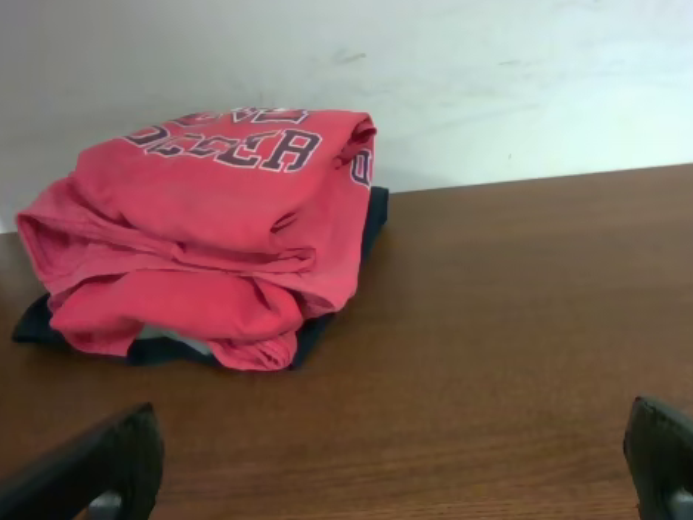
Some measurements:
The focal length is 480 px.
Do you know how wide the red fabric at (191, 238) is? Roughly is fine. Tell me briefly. 24 centimeters or so.
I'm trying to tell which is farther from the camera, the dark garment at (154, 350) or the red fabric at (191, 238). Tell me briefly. Looks like the dark garment.
